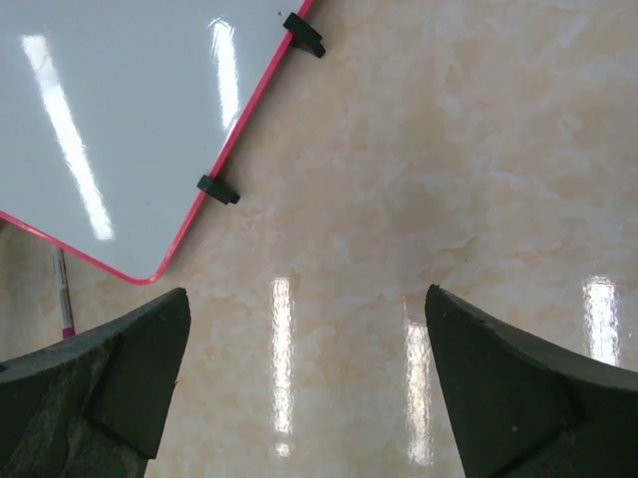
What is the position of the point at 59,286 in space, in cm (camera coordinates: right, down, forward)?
(-31.6, 5.4, 47.1)

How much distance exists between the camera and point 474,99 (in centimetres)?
28.1

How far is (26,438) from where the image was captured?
64 millimetres

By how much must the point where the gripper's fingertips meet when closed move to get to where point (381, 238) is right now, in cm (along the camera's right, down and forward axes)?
(5.2, -2.3, 15.5)

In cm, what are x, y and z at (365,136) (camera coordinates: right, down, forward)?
(3.7, -8.5, 31.4)

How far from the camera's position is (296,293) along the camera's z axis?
33.3 centimetres

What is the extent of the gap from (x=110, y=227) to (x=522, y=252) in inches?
13.49

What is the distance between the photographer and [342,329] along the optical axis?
313 millimetres

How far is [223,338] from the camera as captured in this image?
362 millimetres

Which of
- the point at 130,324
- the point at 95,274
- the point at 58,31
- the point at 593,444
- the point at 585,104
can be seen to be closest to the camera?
the point at 593,444

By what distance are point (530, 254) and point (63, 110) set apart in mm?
382

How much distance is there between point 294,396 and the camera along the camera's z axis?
12.93 inches

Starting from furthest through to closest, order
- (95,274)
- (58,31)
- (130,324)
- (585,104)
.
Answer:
(95,274) > (58,31) > (585,104) > (130,324)

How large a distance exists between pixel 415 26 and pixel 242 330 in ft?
0.957

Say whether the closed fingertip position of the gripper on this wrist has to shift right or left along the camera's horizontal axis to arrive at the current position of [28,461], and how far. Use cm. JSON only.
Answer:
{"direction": "left", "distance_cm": 4.6}

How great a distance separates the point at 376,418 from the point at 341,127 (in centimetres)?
23.3

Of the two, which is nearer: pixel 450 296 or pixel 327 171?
pixel 450 296

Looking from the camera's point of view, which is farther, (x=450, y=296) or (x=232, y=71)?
(x=232, y=71)

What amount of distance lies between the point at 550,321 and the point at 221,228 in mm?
278

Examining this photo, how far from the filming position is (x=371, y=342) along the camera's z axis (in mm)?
303

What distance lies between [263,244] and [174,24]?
0.193m

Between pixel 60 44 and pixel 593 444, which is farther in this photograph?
pixel 60 44

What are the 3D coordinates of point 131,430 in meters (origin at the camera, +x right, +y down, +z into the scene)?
(-0.049, 0.049, 0.101)

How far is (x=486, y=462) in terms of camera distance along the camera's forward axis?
96 millimetres

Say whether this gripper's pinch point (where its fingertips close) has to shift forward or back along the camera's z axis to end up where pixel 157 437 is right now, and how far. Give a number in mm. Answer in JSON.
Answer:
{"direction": "back", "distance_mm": 30}

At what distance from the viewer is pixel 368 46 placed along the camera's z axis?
318mm

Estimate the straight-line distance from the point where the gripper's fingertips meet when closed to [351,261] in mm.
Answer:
167
